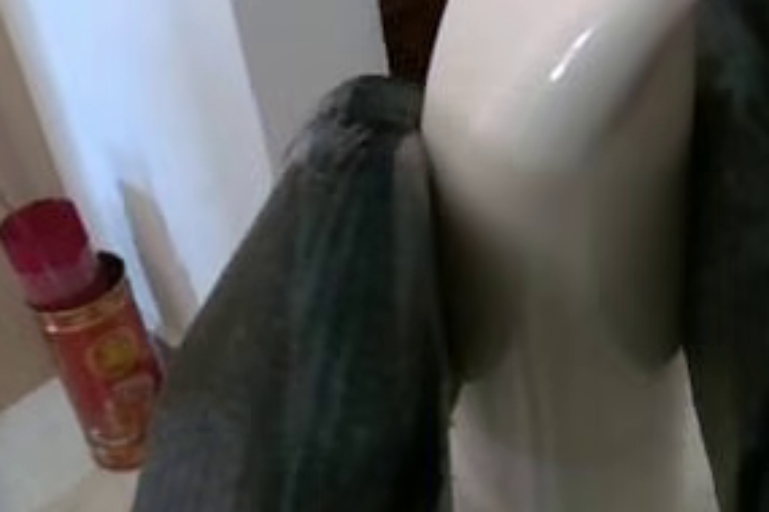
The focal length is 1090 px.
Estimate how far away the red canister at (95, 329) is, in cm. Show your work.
Physical size ≈ 8.5 cm
Edges: (52, 348), (137, 312)
Size in the image = √((137 - 52)² + (348 - 312)²) = 92 px
Depth = focal length × physical size / size in the image = 1090 × 8.5 / 92 = 100.7 cm
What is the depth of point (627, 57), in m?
0.06
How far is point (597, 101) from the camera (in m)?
0.06
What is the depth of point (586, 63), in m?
0.06
